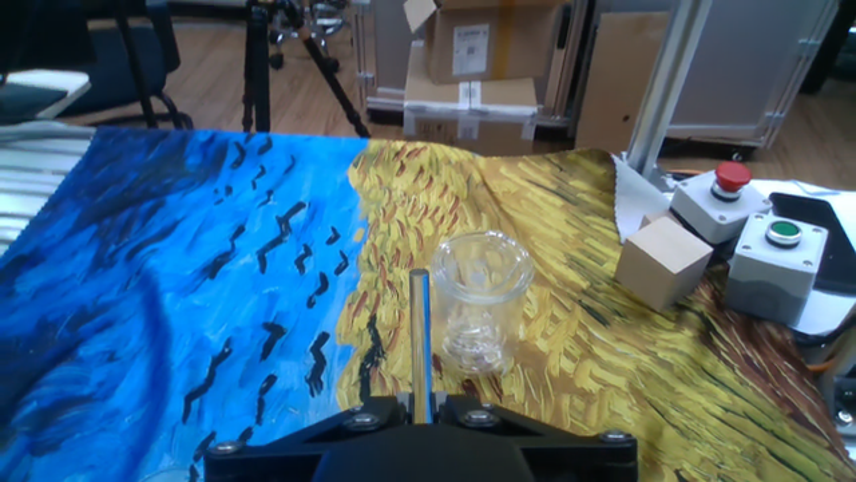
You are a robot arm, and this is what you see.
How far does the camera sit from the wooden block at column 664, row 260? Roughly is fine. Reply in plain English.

I'd say 0.57 metres.

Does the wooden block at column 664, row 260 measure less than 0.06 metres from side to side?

nope

